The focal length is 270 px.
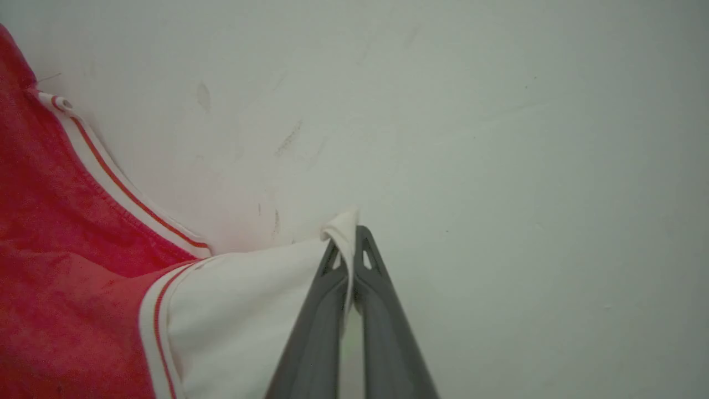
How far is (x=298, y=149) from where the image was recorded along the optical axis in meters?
0.167

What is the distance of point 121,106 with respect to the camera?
0.185m

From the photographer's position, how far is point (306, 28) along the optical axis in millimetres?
149

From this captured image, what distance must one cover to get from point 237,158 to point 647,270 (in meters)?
0.249

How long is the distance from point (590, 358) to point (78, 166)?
368mm

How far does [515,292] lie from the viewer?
16.2 cm

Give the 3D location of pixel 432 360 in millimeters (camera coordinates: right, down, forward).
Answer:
(55, 111, 186)

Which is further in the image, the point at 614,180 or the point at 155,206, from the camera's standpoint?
the point at 155,206

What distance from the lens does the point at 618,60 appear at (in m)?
0.124

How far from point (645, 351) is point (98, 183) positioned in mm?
379

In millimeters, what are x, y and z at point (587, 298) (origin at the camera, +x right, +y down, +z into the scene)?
(137, 59, 153)

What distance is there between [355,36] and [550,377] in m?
0.240

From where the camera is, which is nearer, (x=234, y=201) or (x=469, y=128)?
(x=469, y=128)

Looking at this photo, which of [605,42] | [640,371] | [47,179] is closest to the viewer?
[605,42]

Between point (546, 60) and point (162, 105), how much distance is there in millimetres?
226

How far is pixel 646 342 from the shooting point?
0.500ft

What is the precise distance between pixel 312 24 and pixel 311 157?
73 mm

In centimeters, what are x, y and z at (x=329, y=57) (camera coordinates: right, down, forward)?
(-1.3, -7.7, 15.0)

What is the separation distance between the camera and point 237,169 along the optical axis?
17.9cm

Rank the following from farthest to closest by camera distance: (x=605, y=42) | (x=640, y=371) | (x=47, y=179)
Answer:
(x=47, y=179) → (x=640, y=371) → (x=605, y=42)

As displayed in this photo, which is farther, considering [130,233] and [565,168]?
[130,233]

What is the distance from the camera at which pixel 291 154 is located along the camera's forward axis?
16.9 centimetres

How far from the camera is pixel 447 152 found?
0.150 meters
